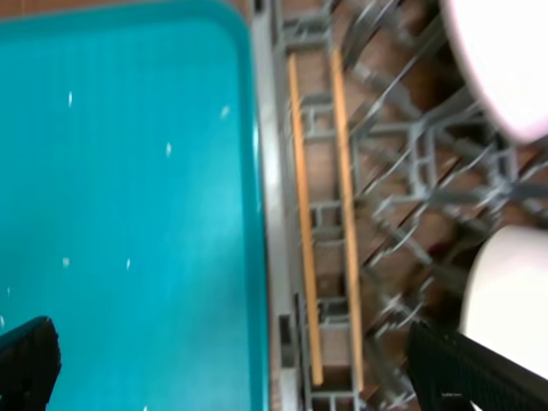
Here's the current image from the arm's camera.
### I need the distance from the fingertips to the teal tray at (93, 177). Use m.
0.258

